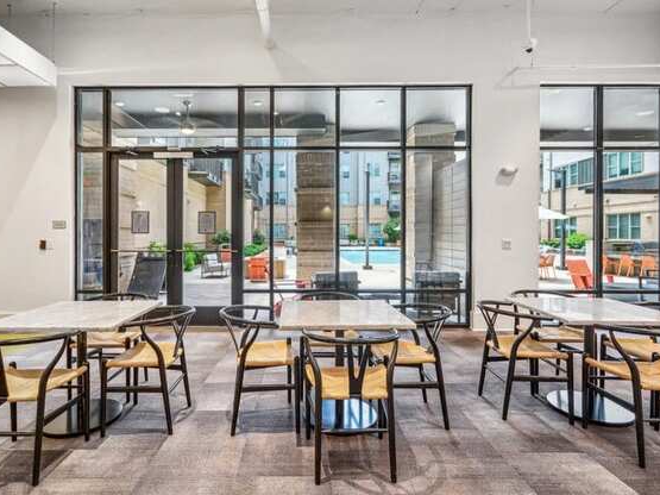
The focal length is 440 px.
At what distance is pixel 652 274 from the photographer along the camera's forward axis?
20.2ft

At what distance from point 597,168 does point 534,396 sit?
13.0ft

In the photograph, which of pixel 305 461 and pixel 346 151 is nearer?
pixel 305 461

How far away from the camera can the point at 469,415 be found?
323 cm

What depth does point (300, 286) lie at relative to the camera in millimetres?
6215

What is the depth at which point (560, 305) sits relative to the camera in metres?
3.55

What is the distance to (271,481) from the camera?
2401 millimetres

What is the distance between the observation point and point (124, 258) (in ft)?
20.3

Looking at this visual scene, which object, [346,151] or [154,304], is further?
[346,151]

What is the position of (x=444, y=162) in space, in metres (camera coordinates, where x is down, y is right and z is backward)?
(-1.18, 1.59, -6.14)

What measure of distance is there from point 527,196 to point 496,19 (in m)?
2.43

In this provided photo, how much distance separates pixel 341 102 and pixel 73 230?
13.3ft

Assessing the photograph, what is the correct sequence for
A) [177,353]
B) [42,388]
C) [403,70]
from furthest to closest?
[403,70] > [177,353] > [42,388]

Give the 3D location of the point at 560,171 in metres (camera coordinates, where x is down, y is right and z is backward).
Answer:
(-1.07, 3.27, -6.23)

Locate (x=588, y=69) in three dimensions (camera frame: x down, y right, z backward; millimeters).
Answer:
(-2418, 3511, -5973)

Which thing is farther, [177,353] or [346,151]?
[346,151]

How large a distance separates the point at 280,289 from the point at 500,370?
10.1ft

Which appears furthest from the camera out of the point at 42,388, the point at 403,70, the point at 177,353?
the point at 403,70

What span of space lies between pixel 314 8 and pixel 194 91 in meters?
1.96

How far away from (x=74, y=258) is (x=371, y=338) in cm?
525

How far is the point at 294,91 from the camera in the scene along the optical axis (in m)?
6.11

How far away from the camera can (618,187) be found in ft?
19.9

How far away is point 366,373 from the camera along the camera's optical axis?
111 inches
